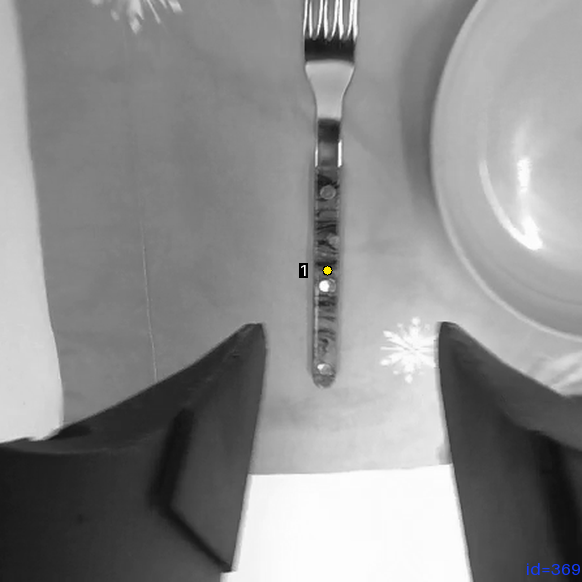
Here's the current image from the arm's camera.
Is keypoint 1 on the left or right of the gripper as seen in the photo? left
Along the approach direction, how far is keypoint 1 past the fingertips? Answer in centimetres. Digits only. 8.0
